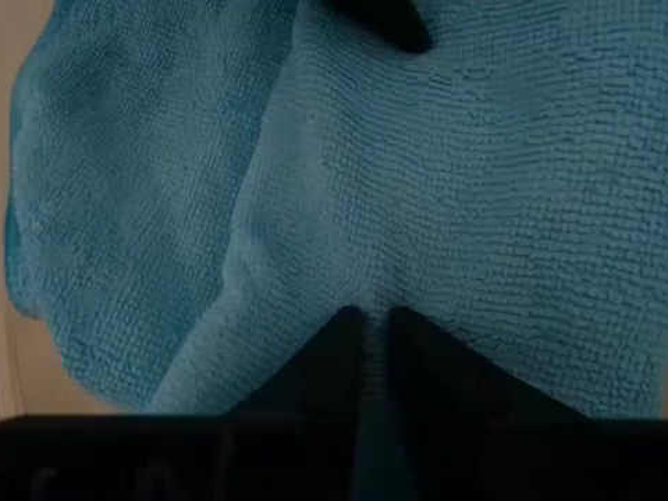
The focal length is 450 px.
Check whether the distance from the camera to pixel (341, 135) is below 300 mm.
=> Yes
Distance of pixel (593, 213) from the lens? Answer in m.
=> 0.100 m
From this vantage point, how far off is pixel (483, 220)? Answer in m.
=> 0.107 m
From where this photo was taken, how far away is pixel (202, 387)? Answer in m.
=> 0.109 m
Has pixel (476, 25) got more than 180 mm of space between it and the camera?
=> No
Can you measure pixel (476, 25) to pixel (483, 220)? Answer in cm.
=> 5.1 cm
